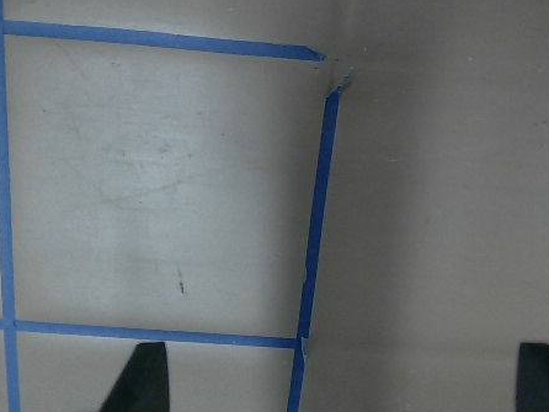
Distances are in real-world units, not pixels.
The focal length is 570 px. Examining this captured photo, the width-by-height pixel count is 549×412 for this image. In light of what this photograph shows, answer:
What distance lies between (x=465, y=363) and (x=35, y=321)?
0.355 m

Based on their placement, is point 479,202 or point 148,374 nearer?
point 148,374

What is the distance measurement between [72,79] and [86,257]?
0.138m

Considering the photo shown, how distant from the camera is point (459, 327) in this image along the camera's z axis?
473mm

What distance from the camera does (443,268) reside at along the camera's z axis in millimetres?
456

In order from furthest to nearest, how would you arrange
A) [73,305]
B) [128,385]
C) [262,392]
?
1. [262,392]
2. [73,305]
3. [128,385]

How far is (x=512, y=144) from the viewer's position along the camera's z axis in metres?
0.422

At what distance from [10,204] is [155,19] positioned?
0.586 feet

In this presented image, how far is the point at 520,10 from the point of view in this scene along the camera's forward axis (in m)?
0.391

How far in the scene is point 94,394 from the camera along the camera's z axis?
1.606 feet

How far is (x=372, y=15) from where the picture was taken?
39.0cm

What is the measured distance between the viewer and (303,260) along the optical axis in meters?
0.452

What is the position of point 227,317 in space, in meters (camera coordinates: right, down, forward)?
(-0.038, 0.090, 0.469)

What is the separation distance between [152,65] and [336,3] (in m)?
0.136

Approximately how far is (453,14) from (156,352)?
0.338m

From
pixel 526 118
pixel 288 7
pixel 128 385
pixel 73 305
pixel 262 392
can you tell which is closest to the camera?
pixel 128 385

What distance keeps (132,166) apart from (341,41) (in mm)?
178

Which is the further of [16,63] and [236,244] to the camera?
[236,244]

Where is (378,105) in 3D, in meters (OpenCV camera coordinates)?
(0.076, -0.074, 0.412)

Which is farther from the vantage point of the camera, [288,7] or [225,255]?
[225,255]

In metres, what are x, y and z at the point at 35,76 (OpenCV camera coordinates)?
(-0.169, -0.091, 0.401)

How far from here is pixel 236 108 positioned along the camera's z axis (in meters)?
0.411

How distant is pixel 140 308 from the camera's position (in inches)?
18.28
